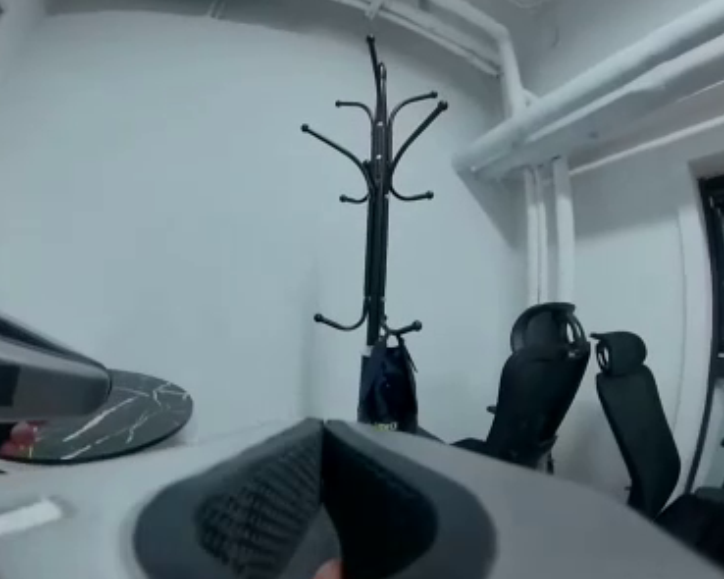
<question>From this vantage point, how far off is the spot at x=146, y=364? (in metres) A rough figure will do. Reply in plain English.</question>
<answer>From the lens, the spot at x=146, y=364 is about 1.08 metres away.</answer>
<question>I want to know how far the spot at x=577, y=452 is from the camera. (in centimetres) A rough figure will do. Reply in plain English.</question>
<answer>From where the picture was taken, the spot at x=577, y=452 is about 138 centimetres away.</answer>
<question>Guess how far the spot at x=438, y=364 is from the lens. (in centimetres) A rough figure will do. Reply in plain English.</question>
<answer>Relative to the camera, the spot at x=438, y=364 sits at a depth of 169 centimetres.</answer>
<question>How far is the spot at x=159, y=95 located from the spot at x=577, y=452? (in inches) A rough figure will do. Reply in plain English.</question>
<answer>A string stretched from the spot at x=159, y=95 to the spot at x=577, y=452 would measure 114 inches.</answer>
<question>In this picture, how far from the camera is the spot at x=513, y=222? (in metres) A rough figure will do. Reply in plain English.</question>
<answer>The camera is separated from the spot at x=513, y=222 by 2.04 metres.</answer>
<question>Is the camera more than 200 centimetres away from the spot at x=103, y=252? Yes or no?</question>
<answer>no</answer>
